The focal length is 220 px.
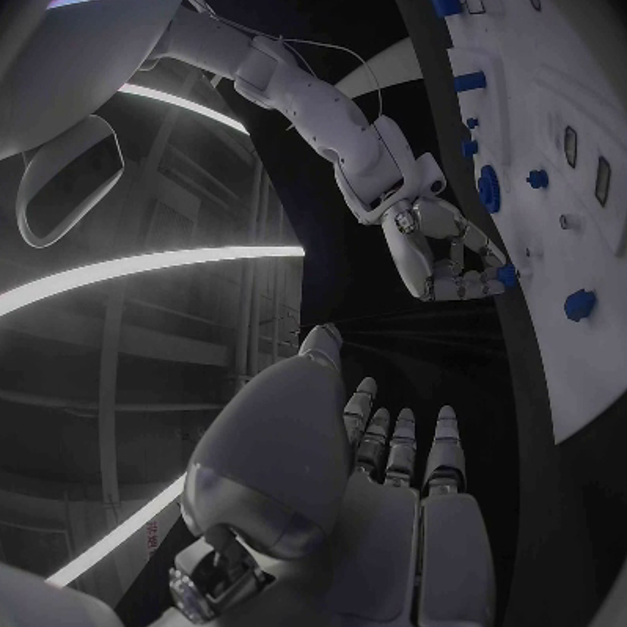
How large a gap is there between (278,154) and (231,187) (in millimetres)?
1906

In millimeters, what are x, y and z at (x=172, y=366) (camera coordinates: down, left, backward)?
(461, 1618, -2087)

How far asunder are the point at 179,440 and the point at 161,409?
54.6cm

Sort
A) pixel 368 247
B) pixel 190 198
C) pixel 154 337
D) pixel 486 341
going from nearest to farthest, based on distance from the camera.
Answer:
pixel 486 341 → pixel 368 247 → pixel 154 337 → pixel 190 198

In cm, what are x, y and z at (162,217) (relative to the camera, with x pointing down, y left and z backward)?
(-93.4, 173.4, -204.9)

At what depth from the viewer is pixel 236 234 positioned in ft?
9.57

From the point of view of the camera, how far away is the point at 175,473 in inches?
76.69

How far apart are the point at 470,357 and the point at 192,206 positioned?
9.902ft

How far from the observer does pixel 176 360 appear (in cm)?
192.8

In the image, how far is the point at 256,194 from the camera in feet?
9.20

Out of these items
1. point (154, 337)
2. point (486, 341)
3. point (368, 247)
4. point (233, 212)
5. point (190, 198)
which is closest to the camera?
point (486, 341)

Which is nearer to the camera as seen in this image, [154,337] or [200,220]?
[154,337]

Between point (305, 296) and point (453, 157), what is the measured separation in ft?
4.24

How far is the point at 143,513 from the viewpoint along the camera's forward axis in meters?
0.92

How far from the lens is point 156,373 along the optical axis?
1.93 metres

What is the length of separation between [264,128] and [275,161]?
210 mm

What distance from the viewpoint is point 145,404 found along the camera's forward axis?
5.435 ft

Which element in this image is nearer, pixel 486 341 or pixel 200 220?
pixel 486 341

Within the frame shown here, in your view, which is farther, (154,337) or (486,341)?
(154,337)

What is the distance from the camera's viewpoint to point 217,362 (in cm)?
231.6

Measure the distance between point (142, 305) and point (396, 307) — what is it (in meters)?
2.39

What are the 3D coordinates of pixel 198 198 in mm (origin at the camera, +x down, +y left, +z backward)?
(-1240, 1488, -2453)

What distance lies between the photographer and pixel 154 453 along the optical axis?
1.82 m
